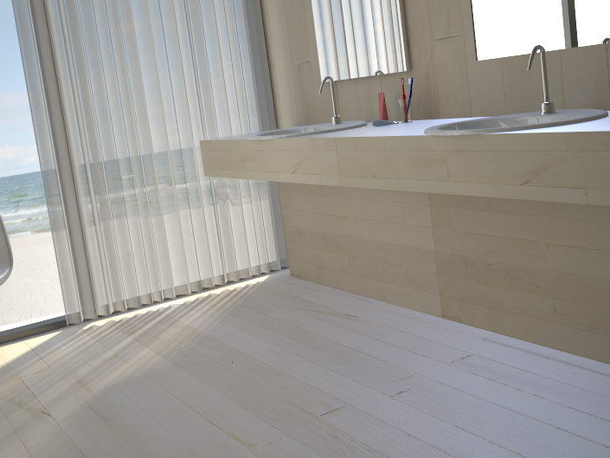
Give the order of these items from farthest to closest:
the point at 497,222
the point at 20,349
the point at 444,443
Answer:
the point at 20,349, the point at 497,222, the point at 444,443

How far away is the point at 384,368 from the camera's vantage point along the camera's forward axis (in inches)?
102

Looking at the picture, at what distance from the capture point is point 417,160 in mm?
2326

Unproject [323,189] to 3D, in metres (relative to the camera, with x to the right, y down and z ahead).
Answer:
(0.09, -0.19, 3.60)

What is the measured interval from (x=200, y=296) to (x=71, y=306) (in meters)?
0.62

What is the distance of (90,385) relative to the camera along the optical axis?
2836 millimetres

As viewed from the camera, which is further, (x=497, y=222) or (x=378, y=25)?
(x=378, y=25)

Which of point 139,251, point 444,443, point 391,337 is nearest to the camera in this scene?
point 444,443

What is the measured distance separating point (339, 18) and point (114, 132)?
1181 mm

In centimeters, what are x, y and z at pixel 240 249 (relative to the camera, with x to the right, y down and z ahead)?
(-33, 11, 399)

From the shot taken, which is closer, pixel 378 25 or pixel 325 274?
pixel 378 25

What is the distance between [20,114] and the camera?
12975mm

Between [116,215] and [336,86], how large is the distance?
120 centimetres

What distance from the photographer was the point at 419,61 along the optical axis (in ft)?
9.93

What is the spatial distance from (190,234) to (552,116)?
206 centimetres

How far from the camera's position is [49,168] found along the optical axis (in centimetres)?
346

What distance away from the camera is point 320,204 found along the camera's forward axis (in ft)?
12.0

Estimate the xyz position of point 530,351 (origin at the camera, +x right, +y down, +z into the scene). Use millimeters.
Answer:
(754, 410, 2548)

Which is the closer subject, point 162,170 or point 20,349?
point 20,349

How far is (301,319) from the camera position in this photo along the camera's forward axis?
3.27m

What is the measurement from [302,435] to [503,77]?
4.60ft

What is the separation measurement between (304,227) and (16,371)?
1447 millimetres

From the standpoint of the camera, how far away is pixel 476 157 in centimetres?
210
